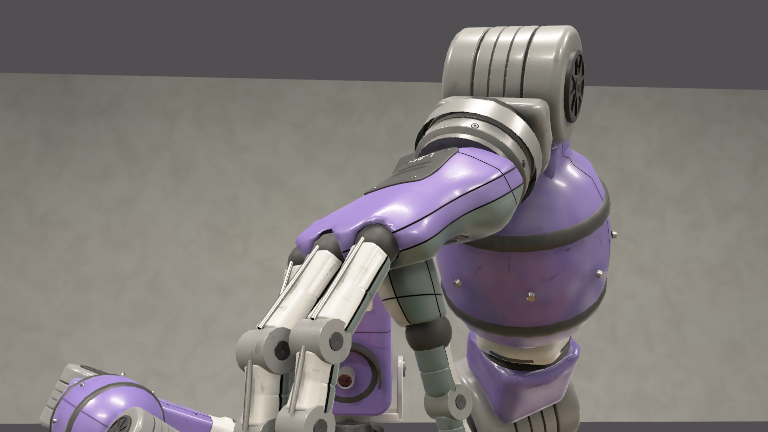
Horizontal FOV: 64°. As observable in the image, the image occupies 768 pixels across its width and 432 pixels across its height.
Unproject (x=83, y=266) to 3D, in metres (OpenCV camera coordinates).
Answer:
(-3.848, 0.647, 7.944)

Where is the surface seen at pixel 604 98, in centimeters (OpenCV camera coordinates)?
(305.9, -163.0, 860.6)

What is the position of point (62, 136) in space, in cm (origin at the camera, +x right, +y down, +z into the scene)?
(-423.3, -104.7, 816.9)

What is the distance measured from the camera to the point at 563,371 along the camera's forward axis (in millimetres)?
447

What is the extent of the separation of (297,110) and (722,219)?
19.547ft

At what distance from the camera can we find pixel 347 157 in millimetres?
8313

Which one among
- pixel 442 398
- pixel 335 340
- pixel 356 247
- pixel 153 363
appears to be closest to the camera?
pixel 335 340

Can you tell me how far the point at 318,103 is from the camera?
8.399m

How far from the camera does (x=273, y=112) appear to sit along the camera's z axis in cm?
835.2

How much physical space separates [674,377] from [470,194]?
29.354ft

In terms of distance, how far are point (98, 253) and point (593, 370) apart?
21.574 ft

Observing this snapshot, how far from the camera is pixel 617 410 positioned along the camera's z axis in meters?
8.009

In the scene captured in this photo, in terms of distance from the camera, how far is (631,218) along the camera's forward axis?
27.498 ft

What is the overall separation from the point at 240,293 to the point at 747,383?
6.727m

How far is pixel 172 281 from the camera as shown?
7.971 metres

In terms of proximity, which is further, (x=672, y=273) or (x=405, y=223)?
(x=672, y=273)

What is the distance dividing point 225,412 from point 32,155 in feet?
13.733

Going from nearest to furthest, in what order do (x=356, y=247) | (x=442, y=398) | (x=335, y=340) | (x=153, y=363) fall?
(x=335, y=340)
(x=356, y=247)
(x=442, y=398)
(x=153, y=363)

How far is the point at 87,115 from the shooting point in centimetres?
822.4

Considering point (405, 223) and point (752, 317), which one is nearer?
point (405, 223)

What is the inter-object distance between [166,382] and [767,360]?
7.811 metres

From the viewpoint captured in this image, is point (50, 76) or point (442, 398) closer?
point (442, 398)

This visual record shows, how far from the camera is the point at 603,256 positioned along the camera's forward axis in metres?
0.383
